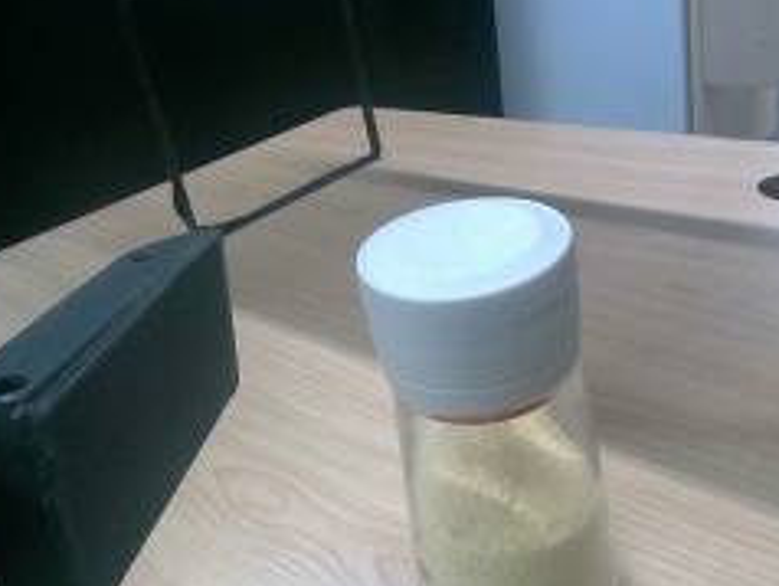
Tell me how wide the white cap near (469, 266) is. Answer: The white cap near (469, 266) measures 6.2 centimeters across.
